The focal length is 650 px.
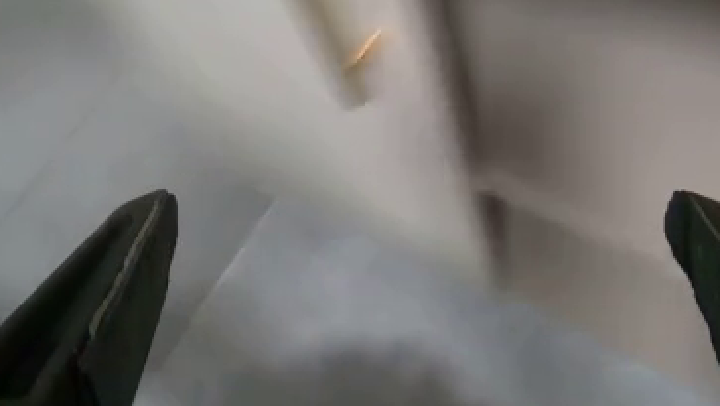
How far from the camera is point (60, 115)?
2.295 feet

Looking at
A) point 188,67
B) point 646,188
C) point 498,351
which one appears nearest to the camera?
point 646,188

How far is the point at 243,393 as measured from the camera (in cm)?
94.8

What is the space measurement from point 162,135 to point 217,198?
0.526 ft

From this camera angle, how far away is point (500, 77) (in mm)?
549

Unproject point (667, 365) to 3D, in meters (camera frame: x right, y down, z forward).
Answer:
(0.328, 0.174, 0.676)

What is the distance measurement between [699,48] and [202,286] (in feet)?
2.481

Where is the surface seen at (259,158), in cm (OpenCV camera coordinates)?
(-12.3, -5.4, 80.7)

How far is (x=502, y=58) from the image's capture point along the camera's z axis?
0.555 m

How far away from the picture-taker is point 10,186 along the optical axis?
0.685 meters

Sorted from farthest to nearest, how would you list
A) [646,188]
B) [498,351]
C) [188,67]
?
1. [498,351]
2. [188,67]
3. [646,188]

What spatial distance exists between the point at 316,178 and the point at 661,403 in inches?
19.72

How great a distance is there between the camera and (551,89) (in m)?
0.534

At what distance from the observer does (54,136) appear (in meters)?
0.706

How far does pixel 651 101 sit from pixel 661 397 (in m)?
0.442

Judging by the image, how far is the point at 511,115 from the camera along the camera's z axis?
1.765 ft

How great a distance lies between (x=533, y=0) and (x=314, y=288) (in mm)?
559

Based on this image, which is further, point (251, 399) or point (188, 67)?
point (251, 399)

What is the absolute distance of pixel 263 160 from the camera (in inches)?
31.90

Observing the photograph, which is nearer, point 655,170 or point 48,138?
point 655,170

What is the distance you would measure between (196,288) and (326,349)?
0.225 m

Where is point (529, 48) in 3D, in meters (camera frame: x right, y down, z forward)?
(0.145, -0.132, 0.553)

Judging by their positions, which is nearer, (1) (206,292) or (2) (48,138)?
(2) (48,138)
